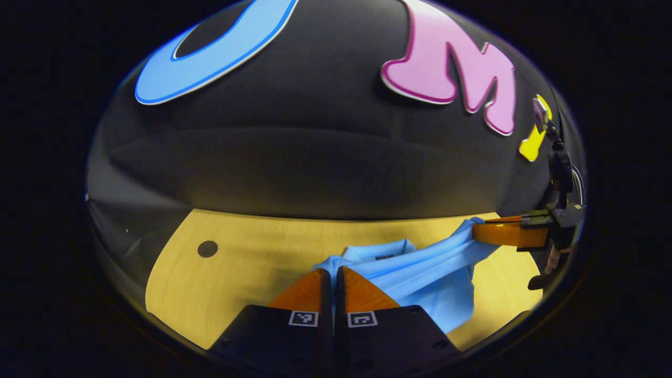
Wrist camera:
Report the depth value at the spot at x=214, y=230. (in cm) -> The depth is 31 cm.
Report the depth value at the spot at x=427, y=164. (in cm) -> The depth is 24 cm.
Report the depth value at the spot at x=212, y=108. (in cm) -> The depth is 15 cm.
